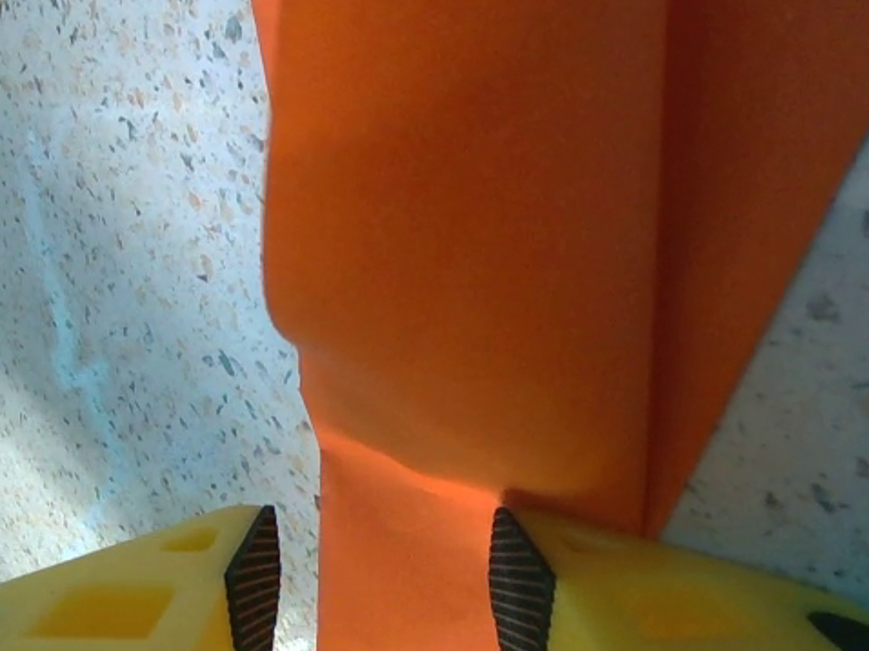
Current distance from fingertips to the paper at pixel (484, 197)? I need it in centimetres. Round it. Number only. 5
